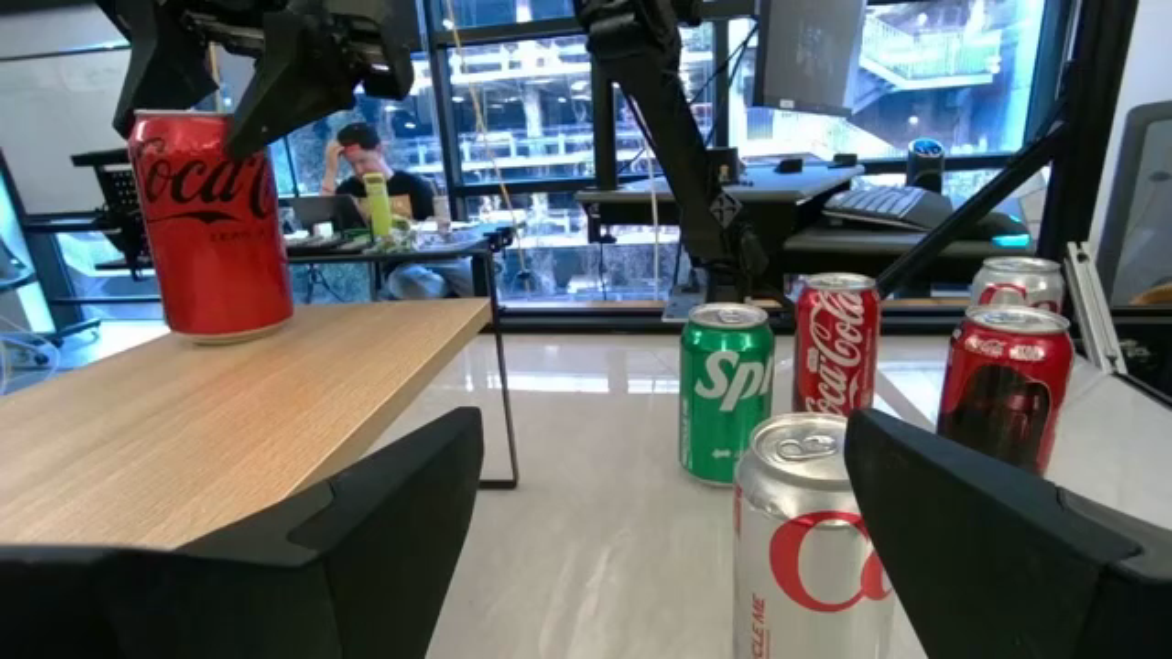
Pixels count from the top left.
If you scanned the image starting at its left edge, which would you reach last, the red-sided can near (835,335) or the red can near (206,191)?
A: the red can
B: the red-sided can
B
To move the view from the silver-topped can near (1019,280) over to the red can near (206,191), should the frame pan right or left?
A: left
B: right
A
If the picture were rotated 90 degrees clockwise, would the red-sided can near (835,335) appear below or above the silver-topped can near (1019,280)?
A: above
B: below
A
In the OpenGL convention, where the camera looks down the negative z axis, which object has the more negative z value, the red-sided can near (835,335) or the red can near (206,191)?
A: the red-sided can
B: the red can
A
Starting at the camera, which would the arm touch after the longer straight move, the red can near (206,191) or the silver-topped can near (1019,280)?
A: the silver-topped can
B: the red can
A
